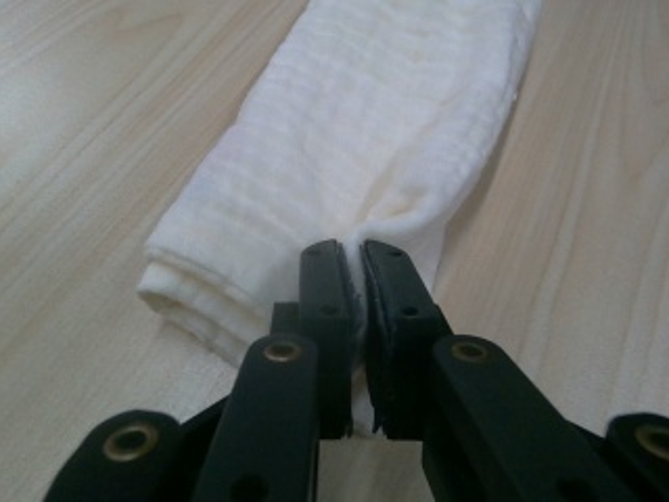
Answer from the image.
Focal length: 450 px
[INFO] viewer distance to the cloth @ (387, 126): 13.9 centimeters.
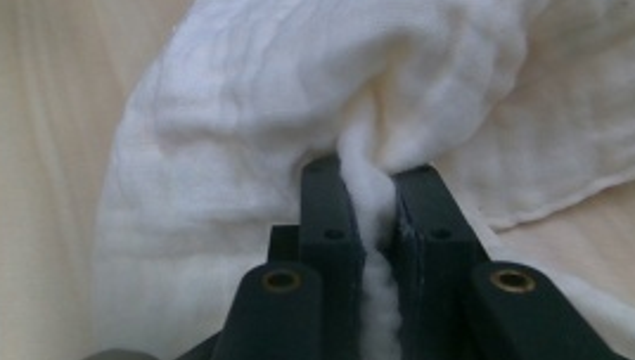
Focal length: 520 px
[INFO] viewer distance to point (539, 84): 9.4 centimeters.
